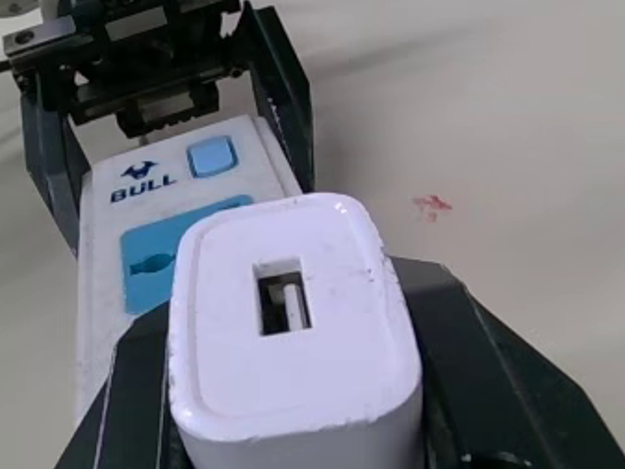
<question>How far away does point (147, 97) sit from the point where this was shot? Tell me briefly.</question>
<answer>The scene depth at point (147, 97) is 21.9 centimetres.</answer>
<question>Could you work out the distance between point (433, 430) and point (114, 451)? Tell me briefly.</question>
<answer>Going straight from point (433, 430) to point (114, 451) covers 2.9 centimetres.</answer>
<question>Judging from the image, how far is point (140, 291) from point (325, 291)? Answer in a sentence.</question>
<answer>A string stretched from point (140, 291) to point (325, 291) would measure 7.5 centimetres.</answer>
